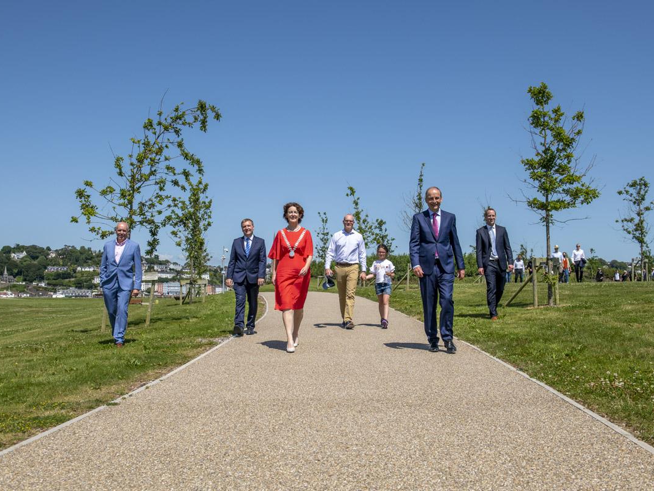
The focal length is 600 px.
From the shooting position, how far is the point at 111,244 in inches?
422

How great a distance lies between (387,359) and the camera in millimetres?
8194

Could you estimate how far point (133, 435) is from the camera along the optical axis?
15.4 feet

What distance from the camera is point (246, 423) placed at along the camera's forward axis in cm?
501

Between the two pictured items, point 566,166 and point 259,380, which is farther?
point 566,166

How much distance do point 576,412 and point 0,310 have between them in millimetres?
34401

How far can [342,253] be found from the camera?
1196 centimetres

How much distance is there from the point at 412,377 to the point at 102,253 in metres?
6.62

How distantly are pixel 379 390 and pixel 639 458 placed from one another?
8.80 ft

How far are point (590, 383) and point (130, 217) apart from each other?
10846 mm

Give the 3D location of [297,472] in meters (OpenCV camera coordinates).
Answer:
(-0.19, 1.45, 3.80)

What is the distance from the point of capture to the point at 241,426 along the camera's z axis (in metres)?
4.92

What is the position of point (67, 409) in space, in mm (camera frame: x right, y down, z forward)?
(-2486, 1573, 5664)

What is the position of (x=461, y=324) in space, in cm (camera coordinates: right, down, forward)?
(275, 161, 1230)

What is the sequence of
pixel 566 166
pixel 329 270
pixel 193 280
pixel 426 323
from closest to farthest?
pixel 426 323 → pixel 329 270 → pixel 566 166 → pixel 193 280

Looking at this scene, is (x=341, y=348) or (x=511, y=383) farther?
(x=341, y=348)

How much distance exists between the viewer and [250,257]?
11.5m

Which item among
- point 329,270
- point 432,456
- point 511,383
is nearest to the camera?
point 432,456

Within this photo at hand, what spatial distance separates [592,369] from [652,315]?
5.29 metres

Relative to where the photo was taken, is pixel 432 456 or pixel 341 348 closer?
pixel 432 456

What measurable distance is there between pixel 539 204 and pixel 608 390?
10.6m

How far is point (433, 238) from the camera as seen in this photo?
29.3ft

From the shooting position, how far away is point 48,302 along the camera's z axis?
4784 centimetres
